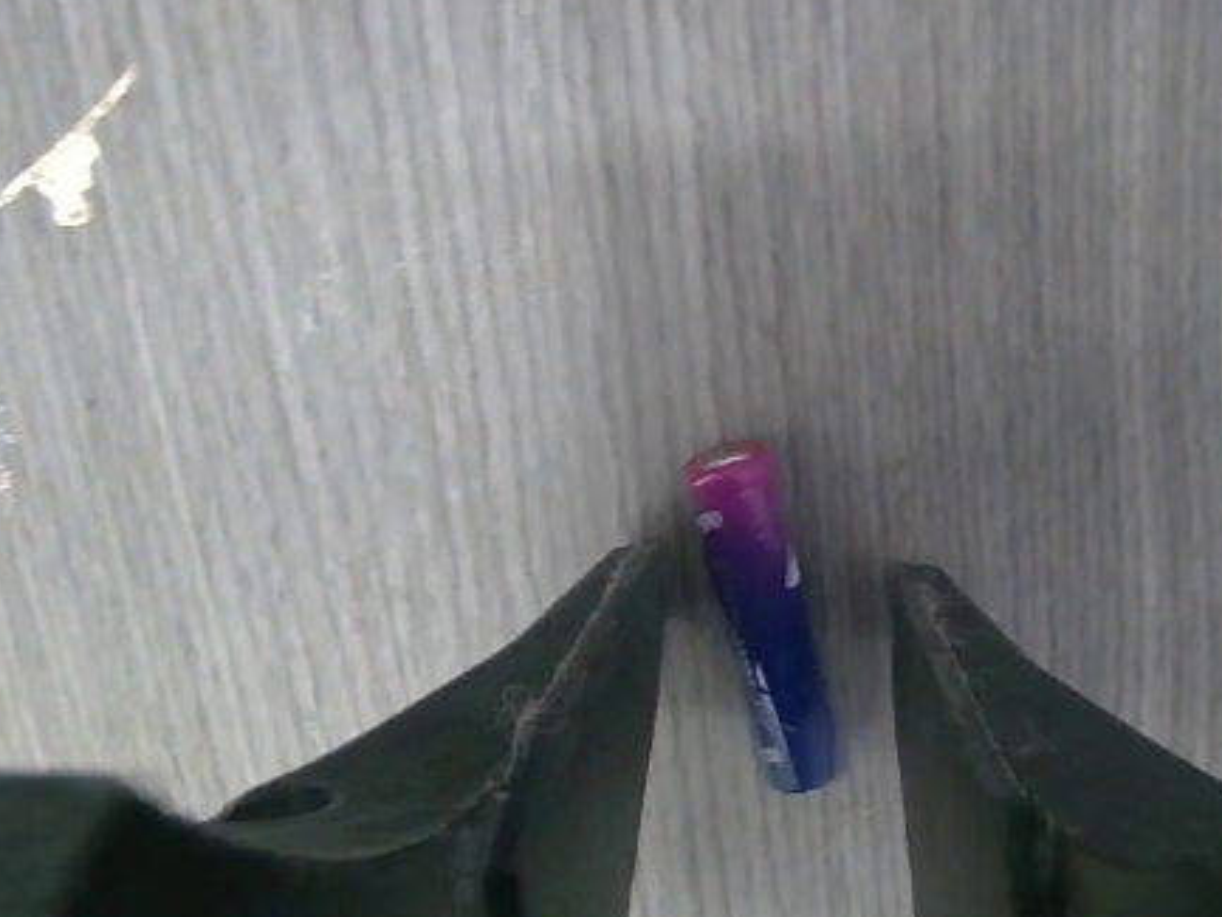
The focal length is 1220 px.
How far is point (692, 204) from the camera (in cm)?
14.0
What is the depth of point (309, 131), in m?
0.138
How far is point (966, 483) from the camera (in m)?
0.149
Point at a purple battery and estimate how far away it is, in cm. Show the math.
Position in the image: (735, 481)
Edges: (725, 448), (804, 792)
Size in the image = sqrt((804 - 725)**2 + (792 - 448)**2) = 353 px
Real size ~ 4.5 cm
Depth = focal length * real size / size in the image = 1220 * 4.5 / 353 = 15.6 cm
